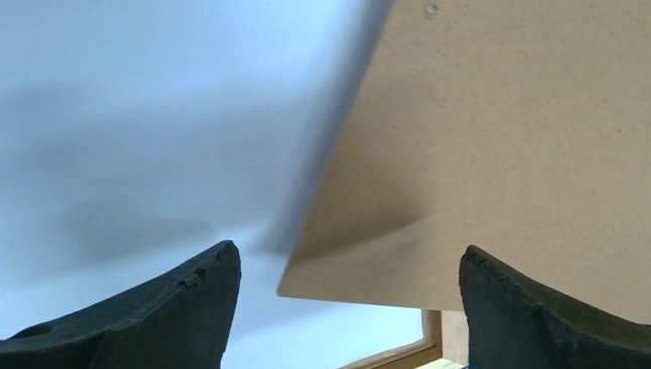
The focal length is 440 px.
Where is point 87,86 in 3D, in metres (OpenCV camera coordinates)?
(-0.072, -0.030, 0.139)

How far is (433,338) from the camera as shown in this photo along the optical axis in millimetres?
220

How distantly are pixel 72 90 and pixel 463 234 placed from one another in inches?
5.92

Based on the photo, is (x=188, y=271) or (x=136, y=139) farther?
(x=136, y=139)

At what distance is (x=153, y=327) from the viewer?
3.40 inches

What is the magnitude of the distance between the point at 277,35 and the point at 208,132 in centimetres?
4.0

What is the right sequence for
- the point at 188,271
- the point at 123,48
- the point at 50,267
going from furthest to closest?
the point at 50,267 > the point at 123,48 > the point at 188,271

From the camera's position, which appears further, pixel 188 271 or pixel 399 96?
pixel 399 96

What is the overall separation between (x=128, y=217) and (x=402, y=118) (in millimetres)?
104

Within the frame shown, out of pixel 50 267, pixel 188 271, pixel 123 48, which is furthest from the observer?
pixel 50 267

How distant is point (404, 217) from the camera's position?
170 millimetres

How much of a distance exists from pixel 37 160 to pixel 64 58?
0.115 ft

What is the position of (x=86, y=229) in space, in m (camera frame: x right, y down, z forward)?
(-0.084, 0.016, 0.160)

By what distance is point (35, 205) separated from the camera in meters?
0.152

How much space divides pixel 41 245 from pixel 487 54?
0.169 metres

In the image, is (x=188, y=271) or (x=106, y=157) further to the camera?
(x=106, y=157)

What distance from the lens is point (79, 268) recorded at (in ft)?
0.544

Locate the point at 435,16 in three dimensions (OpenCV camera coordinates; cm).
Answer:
(3.5, -5.3, 13.9)

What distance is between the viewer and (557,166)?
0.592 ft

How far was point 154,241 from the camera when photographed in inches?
6.63

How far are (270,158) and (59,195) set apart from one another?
0.234 ft

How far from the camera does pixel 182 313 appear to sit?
0.101 metres

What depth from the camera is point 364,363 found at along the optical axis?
221 mm
